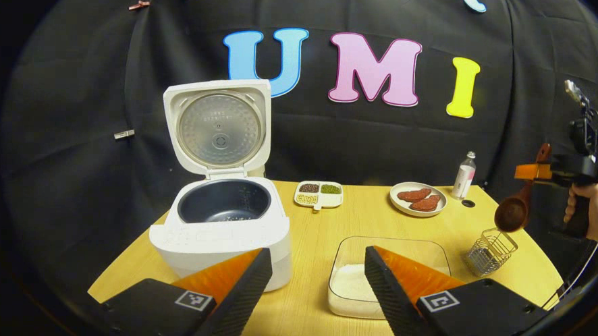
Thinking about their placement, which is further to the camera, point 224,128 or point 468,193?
point 468,193

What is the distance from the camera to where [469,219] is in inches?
19.62

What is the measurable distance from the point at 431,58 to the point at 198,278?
93.6 centimetres

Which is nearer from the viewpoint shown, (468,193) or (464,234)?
(464,234)

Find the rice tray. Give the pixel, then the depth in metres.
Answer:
(355, 283), 0.348 metres

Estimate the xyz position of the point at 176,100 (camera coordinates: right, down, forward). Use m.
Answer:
(-0.272, -0.160, 0.397)

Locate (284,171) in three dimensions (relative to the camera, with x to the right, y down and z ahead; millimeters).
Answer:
(-58, 14, 860)

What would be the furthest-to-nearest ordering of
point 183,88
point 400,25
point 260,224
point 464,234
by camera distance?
point 400,25
point 464,234
point 183,88
point 260,224

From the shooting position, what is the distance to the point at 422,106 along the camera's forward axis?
69.7 centimetres

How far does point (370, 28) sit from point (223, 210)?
842 mm

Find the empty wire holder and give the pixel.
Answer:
(491, 251)

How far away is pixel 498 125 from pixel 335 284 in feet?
3.367

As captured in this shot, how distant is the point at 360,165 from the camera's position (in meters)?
0.818

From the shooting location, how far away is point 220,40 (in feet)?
2.216

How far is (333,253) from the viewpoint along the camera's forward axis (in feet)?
1.544

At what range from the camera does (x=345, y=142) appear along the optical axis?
0.791 metres

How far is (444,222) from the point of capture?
518 millimetres

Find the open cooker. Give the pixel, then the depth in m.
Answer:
(219,229), 0.293 m

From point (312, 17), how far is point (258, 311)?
991mm

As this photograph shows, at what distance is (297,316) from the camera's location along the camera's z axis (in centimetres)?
30.4
